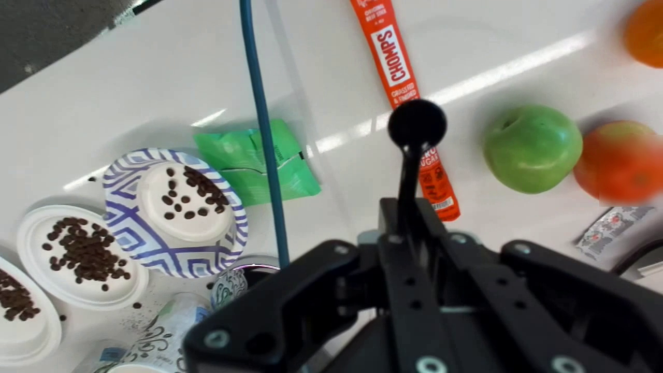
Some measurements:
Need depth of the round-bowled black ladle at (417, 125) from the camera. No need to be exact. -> Around 14 cm
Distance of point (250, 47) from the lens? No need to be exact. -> Around 28 cm
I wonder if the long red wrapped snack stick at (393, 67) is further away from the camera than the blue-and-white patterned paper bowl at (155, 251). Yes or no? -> No
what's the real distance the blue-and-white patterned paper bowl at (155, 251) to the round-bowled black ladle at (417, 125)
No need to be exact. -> Around 36 cm
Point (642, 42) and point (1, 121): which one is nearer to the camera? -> Point (642, 42)
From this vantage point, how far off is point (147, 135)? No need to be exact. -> Around 37 cm
